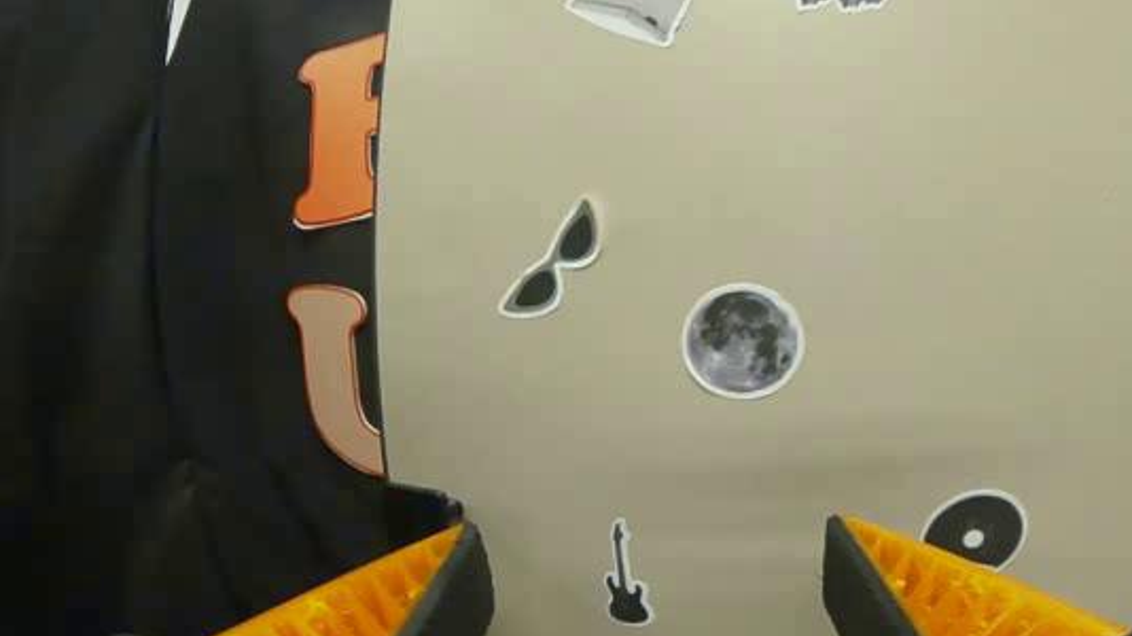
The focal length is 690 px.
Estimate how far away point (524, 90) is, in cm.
29.0
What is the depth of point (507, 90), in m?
0.29
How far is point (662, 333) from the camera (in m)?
0.27
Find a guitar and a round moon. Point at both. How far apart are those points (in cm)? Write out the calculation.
Guitar: at (628, 592), depth ≈ 26.9 cm
Round moon: at (740, 331), depth ≈ 26.7 cm
Offset in the image plane ≈ 14.3 cm
Depth offset = 26.9 − 26.7 = 0.2 cm
Total distance = √(offset in the image plane² + depth offset²) = √(14.3² + 0.2²) = 14.3 cm
